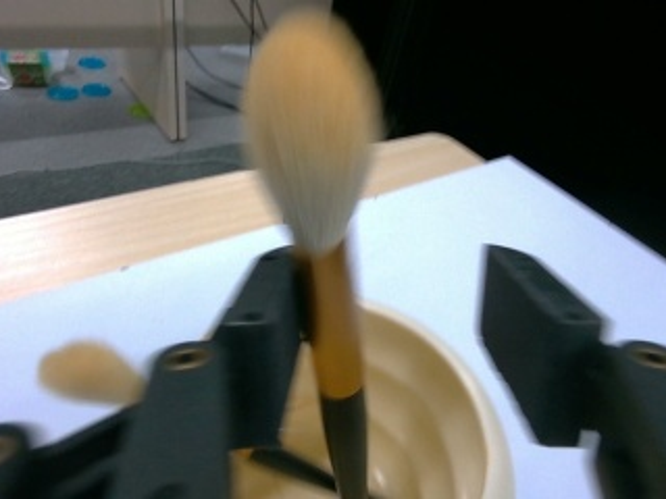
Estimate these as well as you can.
Measure the surface at (x=419, y=127) to the surface at (x=398, y=435), straight line.
=> ~119.3 cm
The surface at (x=587, y=369) is how far from the surface at (x=592, y=333)?
=> ~0.6 cm
Distance, the surface at (x=515, y=165) to the surface at (x=105, y=80)?
=> ~177.6 cm
Need to know the nearer one: the surface at (x=515, y=165) or the surface at (x=105, y=80).
=> The surface at (x=515, y=165)
Depth reading at the surface at (x=592, y=333)?
=> ~7.0 cm
From this vantage point, how far off is the surface at (x=221, y=59)?
=> ~213.4 cm
How far is the surface at (x=419, y=127) from where the picture was taken?
=> ~126.1 cm
